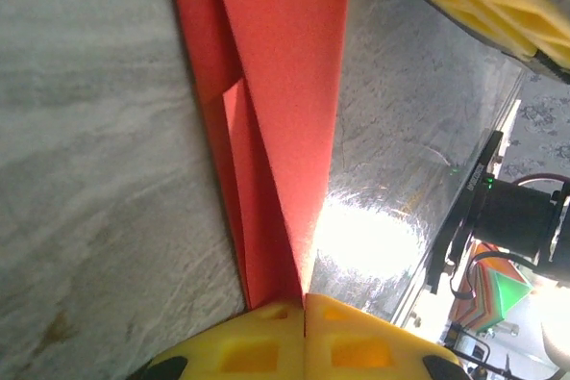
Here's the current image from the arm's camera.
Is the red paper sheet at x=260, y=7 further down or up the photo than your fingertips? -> up
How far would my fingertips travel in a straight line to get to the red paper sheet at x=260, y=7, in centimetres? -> 7.1 centimetres
